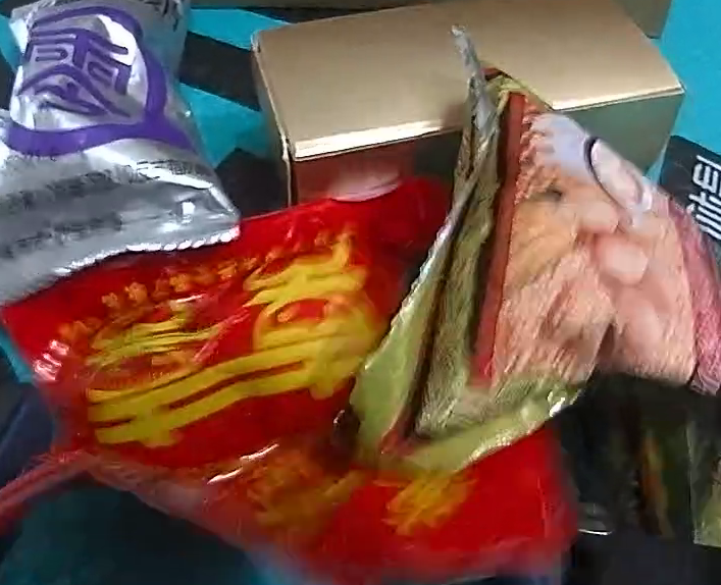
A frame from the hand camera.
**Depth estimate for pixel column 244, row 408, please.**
Estimated at 9.8 cm.

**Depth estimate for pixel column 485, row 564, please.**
Estimated at 7.7 cm.

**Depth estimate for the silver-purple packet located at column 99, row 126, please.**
Estimated at 12.2 cm.

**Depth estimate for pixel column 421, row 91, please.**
Estimated at 12.6 cm.

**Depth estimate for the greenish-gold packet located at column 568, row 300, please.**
Estimated at 9.0 cm.

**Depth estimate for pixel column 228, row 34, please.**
Estimated at 19.8 cm.

